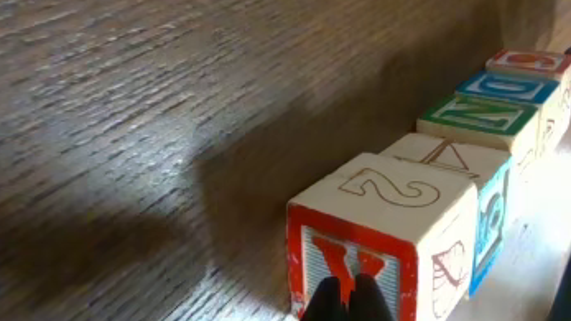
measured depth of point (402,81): 14.5 centimeters
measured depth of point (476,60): 19.1 centimeters
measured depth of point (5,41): 6.4 centimeters
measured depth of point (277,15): 9.9 centimeters
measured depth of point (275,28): 9.9 centimeters
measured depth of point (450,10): 16.2 centimeters
